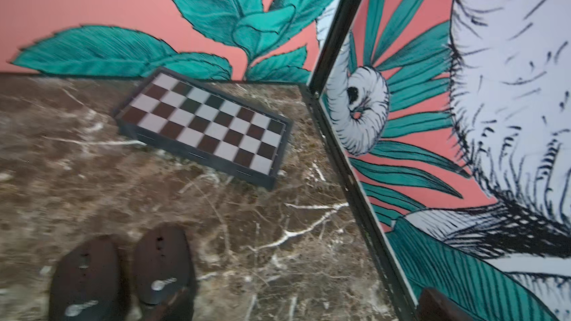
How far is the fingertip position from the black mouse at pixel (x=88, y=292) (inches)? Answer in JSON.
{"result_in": 10.2}
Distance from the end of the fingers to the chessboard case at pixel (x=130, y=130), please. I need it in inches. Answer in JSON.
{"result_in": 14.2}
